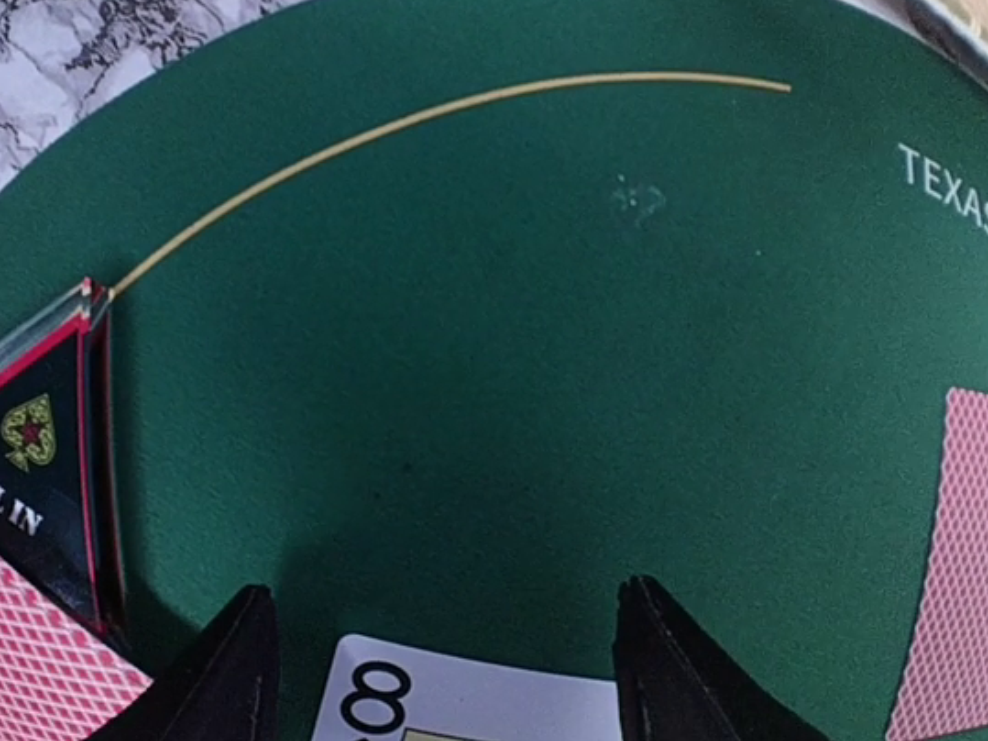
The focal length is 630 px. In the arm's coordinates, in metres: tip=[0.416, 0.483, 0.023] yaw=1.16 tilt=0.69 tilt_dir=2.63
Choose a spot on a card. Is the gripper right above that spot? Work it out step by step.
Card: at (391, 692)
Where the gripper would land: (446, 609)
Error right in the picture: about -0.009 m
Error up in the picture: about -0.016 m
Picture right, in the arm's axes = (cos(yaw), sin(yaw)) = (cos(1.16), sin(1.16)) = (0.399, 0.917)
Picture up, in the arm's axes = (-sin(yaw), cos(yaw)) = (-0.917, 0.399)
Move = error right * picture right + error up * picture up = -0.009 * (0.399, 0.917) + (-0.016) * (-0.917, 0.399) = (0.011, -0.015) m
Target = tip + move = (0.416, 0.483) + (0.011, -0.015) = (0.427, 0.468) m
Length of the move = sqrt(0.011^2 + (-0.015)^2) = 0.019 m
Lined up (within 0.02 m)? 0.019 < 0.02, so yes
